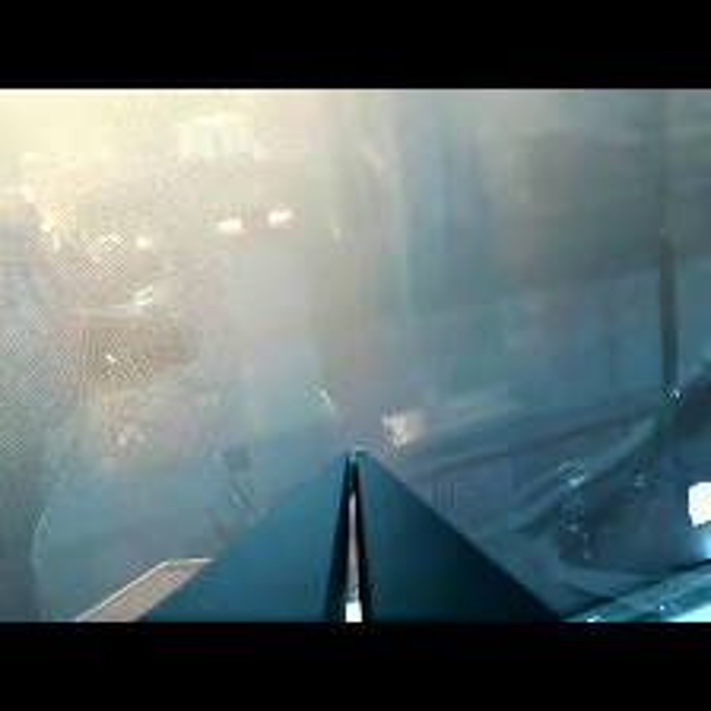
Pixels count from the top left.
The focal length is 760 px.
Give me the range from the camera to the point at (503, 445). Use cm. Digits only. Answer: 36.0
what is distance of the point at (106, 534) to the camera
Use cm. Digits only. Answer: 29.3
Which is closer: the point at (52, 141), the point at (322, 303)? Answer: point at (52, 141)
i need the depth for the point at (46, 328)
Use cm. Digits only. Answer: 27.0
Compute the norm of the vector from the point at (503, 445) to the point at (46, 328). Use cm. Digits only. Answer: 21.0
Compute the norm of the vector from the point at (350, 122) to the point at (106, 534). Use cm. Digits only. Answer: 18.6
